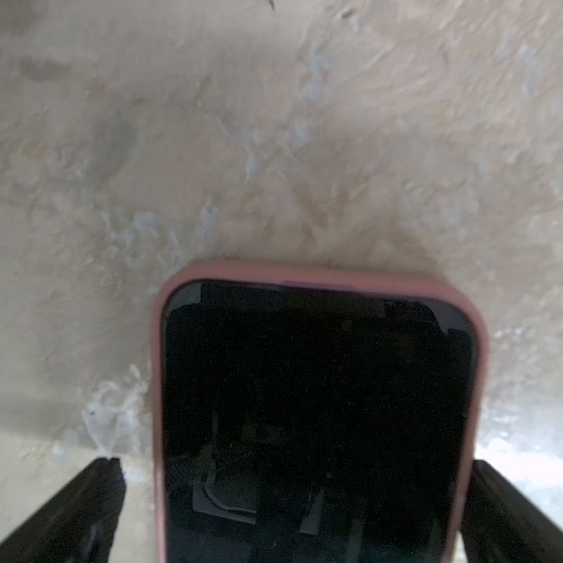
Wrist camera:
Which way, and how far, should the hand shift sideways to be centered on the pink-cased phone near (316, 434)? 0.2 inches to the right.
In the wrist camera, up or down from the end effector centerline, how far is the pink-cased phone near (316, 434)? 0.8 inches up.
